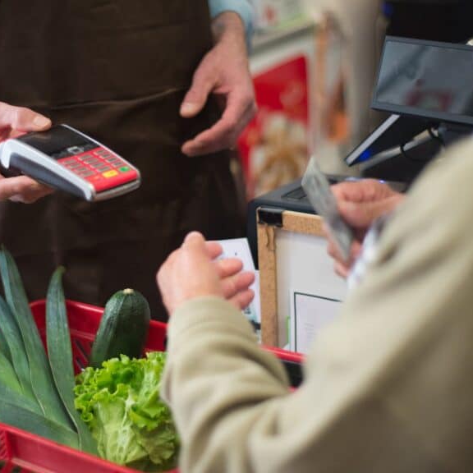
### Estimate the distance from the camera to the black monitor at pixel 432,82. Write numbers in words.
One hundred fifty-three centimetres.

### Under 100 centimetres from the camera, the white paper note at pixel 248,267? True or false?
False.

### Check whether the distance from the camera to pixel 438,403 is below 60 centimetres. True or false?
False.

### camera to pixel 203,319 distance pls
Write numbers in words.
One hundred twenty centimetres.

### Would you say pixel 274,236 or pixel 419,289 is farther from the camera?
Pixel 274,236.

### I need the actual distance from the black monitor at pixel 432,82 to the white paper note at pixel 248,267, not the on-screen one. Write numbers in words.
Thirty-one centimetres.

